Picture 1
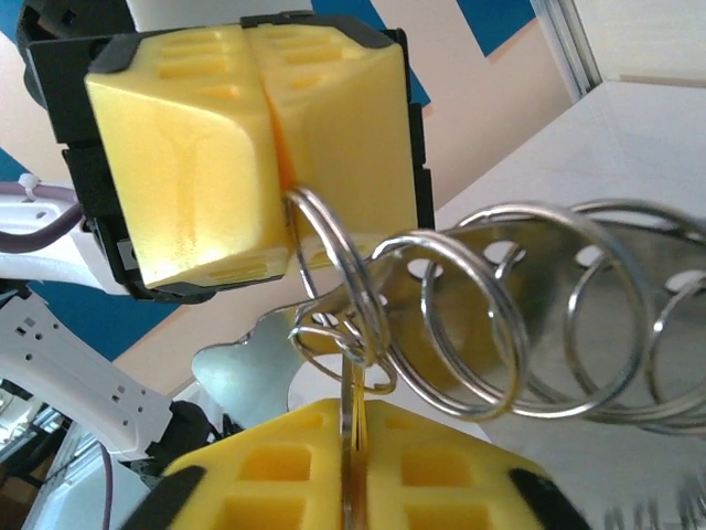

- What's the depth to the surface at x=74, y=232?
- 0.233 m
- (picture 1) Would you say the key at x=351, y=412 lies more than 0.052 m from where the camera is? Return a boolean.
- true
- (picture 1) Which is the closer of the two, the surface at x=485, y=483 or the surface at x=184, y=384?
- the surface at x=485, y=483
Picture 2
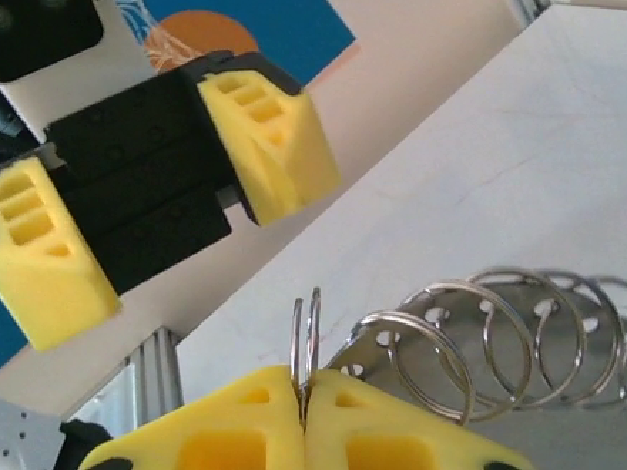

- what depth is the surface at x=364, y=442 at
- 0.073 m
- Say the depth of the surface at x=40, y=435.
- 0.500 m
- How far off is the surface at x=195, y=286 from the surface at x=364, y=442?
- 0.790 m
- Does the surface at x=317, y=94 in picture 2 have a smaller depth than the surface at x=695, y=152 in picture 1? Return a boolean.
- false
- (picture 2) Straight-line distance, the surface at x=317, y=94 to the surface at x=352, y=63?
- 0.066 m
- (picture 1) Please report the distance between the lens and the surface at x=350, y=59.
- 0.073 m
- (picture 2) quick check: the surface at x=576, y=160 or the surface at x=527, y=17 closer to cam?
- the surface at x=576, y=160
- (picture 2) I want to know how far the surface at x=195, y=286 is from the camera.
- 0.840 m
